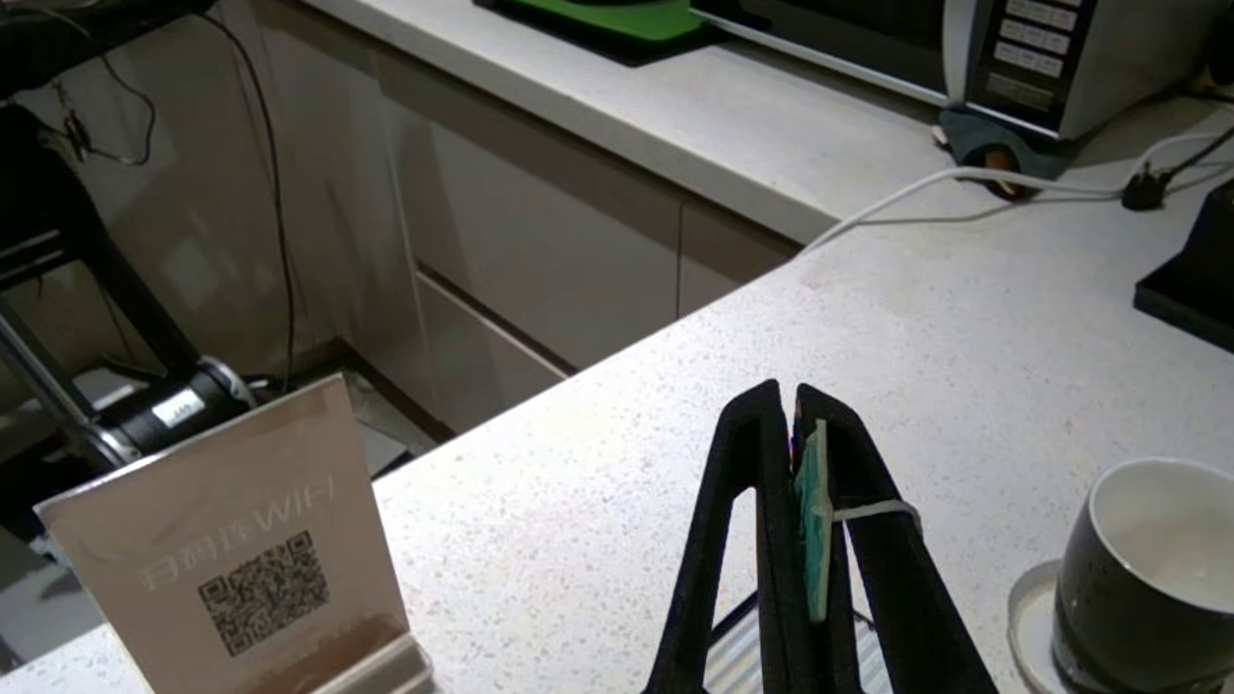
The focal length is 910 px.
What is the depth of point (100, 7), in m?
1.119
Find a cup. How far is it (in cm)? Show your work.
Location: (1188, 567)
Opposite edges: (1136, 460), (1221, 685)
Size in the image = √((1221 − 1136)² + (685 − 460)²) = 241 px
Real size ≈ 10.3 cm
Depth = focal length × real size ÷ size in the image = 910 × 10.3 ÷ 241 = 38.9 cm
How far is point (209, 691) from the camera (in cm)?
35.0
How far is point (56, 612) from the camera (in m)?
1.122
